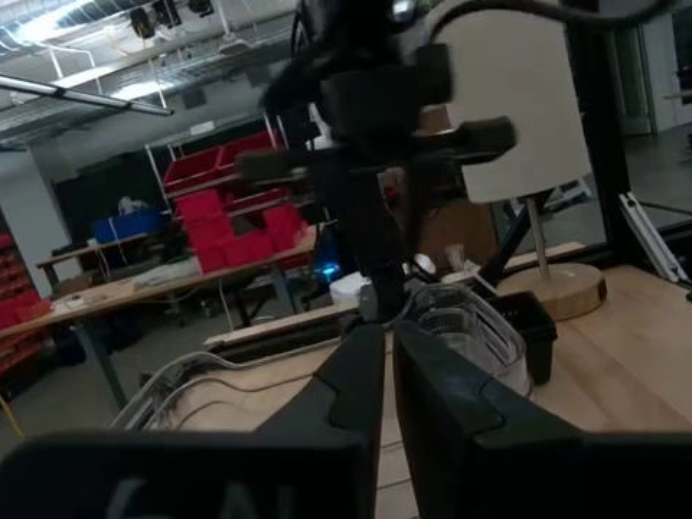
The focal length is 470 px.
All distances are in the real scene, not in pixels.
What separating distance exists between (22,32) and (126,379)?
2.763 metres

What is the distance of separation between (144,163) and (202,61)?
1.238m

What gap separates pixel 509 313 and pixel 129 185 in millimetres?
5193

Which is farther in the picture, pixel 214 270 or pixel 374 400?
pixel 214 270

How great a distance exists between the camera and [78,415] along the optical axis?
3141mm

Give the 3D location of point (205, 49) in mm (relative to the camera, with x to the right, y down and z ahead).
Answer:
(-1379, -2060, 4603)

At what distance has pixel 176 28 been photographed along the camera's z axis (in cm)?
415.8

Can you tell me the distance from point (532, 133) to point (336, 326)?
425mm

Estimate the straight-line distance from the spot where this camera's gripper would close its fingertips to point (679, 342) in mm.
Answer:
507

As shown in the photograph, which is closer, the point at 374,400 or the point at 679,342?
the point at 374,400

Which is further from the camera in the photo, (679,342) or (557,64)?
(557,64)

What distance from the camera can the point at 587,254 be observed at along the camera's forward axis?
2.510 ft

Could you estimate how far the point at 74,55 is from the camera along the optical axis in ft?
14.031

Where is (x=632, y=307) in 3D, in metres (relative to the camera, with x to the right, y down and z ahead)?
(0.365, 0.062, 0.584)

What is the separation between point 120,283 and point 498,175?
2908 mm

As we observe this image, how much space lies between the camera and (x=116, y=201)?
5010mm

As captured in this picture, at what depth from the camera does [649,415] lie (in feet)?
1.264

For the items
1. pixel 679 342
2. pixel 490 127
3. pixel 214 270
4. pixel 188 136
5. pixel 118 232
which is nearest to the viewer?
pixel 490 127

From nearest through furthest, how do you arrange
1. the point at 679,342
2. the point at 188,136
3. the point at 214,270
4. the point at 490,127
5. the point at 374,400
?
the point at 374,400
the point at 490,127
the point at 679,342
the point at 214,270
the point at 188,136

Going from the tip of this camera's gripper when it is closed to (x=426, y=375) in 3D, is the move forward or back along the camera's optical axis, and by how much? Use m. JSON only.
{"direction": "back", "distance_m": 0.032}

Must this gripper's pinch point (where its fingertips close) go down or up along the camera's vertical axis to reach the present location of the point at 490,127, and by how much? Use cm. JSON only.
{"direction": "up", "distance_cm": 10.7}

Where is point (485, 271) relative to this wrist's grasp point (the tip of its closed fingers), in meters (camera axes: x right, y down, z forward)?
(0.215, 0.000, 0.649)

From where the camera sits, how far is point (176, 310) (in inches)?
188.01

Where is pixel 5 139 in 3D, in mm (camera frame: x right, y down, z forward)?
(-3567, -1260, 4902)

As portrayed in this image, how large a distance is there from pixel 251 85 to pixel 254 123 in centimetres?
38.6

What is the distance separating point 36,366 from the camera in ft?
13.263

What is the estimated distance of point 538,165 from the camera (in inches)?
22.43
